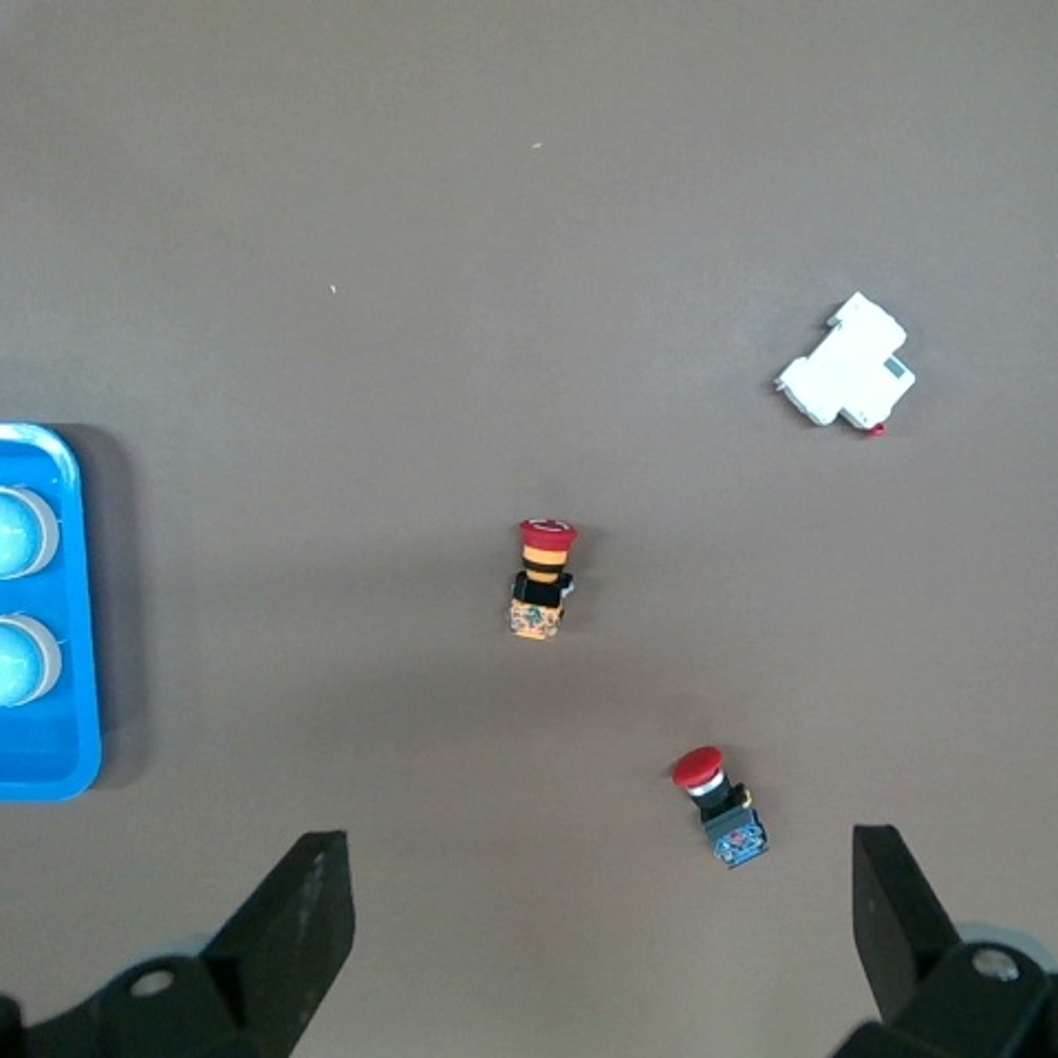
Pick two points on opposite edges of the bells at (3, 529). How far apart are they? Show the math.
Real size ≈ 6.1 cm
Endpoints: (3, 488), (3, 578)
Apparent size = 578 - 488 = 90 px
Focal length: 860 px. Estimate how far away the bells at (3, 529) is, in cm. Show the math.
Distance = focal length * real size / apparent size = 860 * 6.1 / 90 = 58.3 cm
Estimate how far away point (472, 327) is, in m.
0.576
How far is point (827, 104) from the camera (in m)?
0.554
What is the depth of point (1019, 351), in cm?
57.0
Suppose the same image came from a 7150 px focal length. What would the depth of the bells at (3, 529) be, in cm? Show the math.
Distance = focal length * real size / apparent size = 7150 * 6.1 / 90 = 484.6 cm
